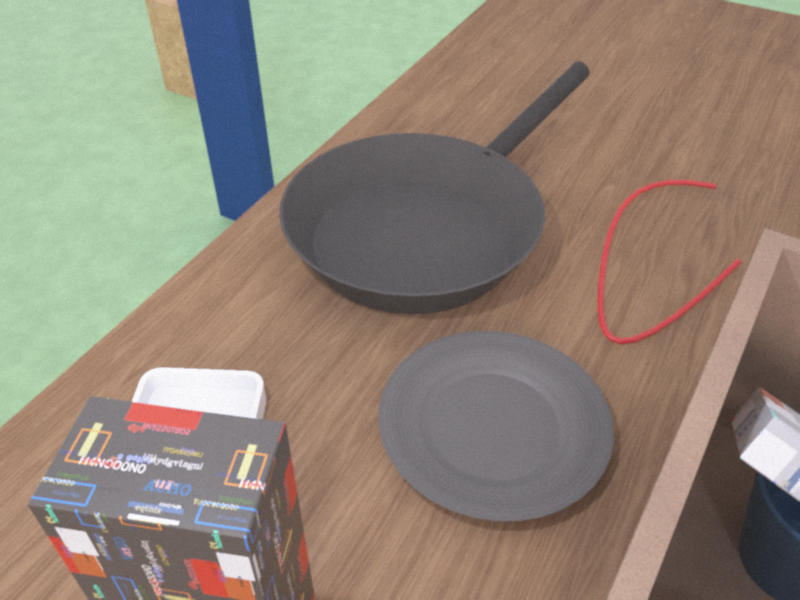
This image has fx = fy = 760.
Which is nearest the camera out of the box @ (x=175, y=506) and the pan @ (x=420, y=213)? The box
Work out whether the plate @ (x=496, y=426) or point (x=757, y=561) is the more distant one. The plate @ (x=496, y=426)
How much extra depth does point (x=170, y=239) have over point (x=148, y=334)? Approximately 58 inches
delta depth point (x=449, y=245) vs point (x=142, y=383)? Approximately 6 inches
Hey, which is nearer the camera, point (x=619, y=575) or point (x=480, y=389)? Point (x=619, y=575)
